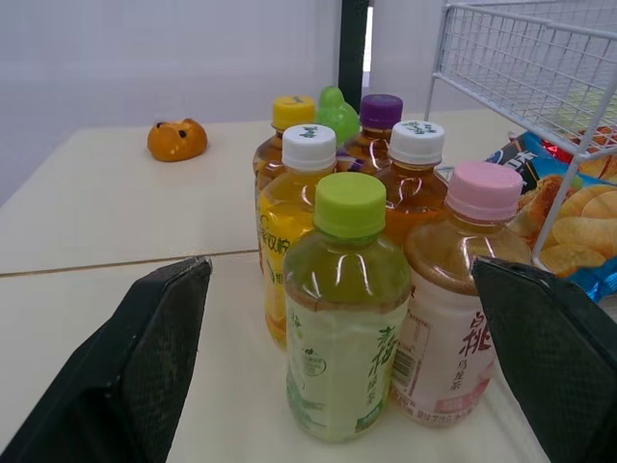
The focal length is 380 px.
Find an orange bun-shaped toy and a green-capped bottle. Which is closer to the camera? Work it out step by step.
Orange bun-shaped toy: pixel (178, 140), depth ≈ 53.1 cm
Green-capped bottle: pixel (348, 284), depth ≈ 15.9 cm
Depths: 15.9 < 53.1
Answer: green-capped bottle
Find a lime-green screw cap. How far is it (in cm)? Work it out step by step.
Pixel: (350, 198)
Endpoints: (315, 203), (385, 208)
Apparent size = √((385 − 315)² + (208 − 203)²) = 70 px
Actual size ≈ 2.8 cm
Depth = focal length × actual size / apparent size = 380 × 2.8 / 70 = 15.2 cm
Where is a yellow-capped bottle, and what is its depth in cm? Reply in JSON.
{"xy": [285, 202], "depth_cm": 21.2}
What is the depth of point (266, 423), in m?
0.232
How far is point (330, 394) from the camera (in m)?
0.193
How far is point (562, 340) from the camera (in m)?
0.067
